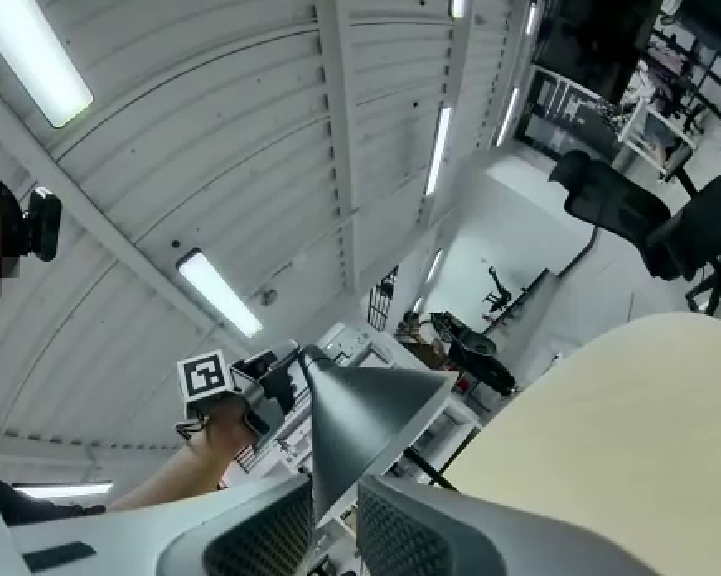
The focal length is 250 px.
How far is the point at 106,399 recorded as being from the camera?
1.57 meters

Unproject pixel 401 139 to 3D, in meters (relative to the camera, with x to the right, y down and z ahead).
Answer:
(0.571, -1.998, 3.304)

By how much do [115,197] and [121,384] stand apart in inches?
70.23

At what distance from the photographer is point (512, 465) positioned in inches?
20.89

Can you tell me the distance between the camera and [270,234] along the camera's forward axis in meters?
2.50

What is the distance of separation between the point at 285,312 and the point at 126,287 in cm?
215.8

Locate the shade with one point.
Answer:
(362, 412)

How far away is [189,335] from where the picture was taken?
7.292 ft

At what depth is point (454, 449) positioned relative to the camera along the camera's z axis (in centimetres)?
259.1

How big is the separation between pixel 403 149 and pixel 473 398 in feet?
12.04

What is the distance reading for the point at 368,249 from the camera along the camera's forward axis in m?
4.38

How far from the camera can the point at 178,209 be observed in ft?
5.19

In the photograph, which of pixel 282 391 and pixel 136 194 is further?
pixel 136 194

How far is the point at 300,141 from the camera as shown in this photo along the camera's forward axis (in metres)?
2.16

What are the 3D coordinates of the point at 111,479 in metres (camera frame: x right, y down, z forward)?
(-3.443, 2.436, 1.798)

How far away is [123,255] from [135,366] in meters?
1.30

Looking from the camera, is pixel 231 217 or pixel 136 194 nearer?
pixel 136 194

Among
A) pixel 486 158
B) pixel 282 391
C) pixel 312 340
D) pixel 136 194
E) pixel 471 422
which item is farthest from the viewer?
pixel 486 158
